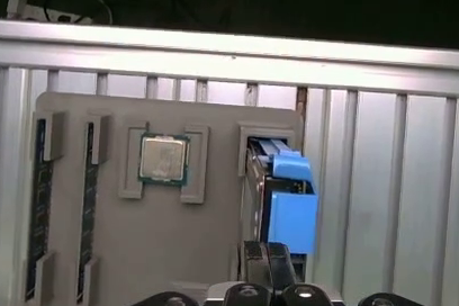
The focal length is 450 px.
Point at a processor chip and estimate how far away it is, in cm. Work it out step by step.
Location: (162, 164)
Edges: (162, 182), (165, 136)
Size in pixels = sqrt((165 - 162)^2 + (182 - 136)^2) = 46 px
True size ≈ 3.5 cm
Depth = focal length * true size / size in pixels = 450 * 3.5 / 46 = 34.2 cm
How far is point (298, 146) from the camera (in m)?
0.35
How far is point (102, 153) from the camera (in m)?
0.33
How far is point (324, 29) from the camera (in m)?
1.20
